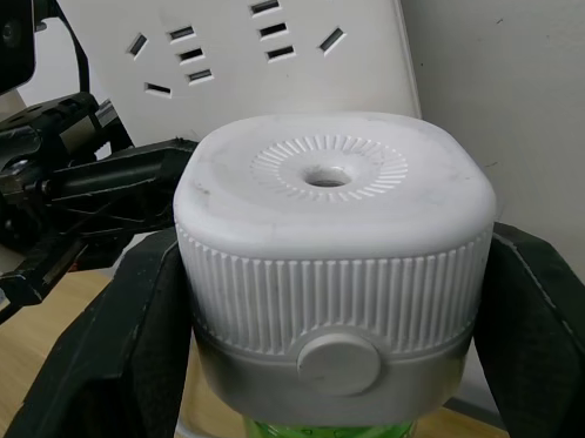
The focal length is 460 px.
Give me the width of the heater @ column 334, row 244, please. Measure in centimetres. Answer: 4.8 cm
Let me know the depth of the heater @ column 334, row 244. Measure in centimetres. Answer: 6.5 cm
